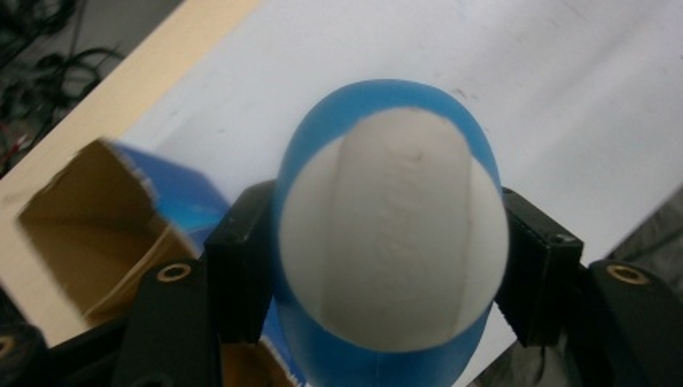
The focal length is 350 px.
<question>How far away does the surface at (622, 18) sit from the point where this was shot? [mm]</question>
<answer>396 millimetres or so.</answer>
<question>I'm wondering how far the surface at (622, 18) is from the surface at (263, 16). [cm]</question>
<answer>About 42.3 centimetres, straight-line.</answer>
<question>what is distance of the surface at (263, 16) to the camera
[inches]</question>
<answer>The camera is 17.4 inches from the surface at (263, 16).</answer>
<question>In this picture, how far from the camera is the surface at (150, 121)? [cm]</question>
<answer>Depth: 44.6 centimetres.</answer>
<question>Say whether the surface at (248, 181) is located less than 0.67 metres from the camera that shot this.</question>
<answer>Yes.</answer>
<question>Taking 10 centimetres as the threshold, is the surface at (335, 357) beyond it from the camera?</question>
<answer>No.</answer>
